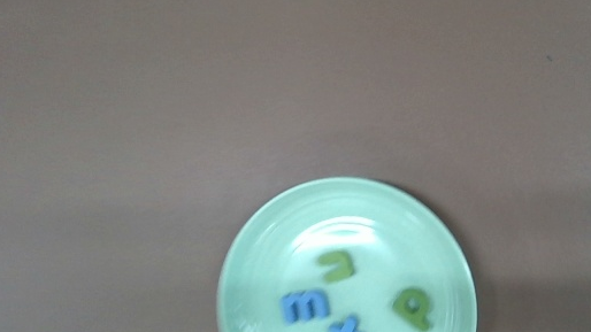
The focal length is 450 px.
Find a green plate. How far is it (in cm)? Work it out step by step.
Position in the image: (347, 300)
Edge pixels: (217, 310), (476, 310)
Apparent span = 476 − 217 = 259 px
Real span ≈ 19.9 cm
Depth = focal length × real span ÷ apparent span = 450 × 19.9 ÷ 259 = 34.6 cm
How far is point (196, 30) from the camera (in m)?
0.390
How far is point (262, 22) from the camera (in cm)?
37.8
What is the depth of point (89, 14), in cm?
41.2
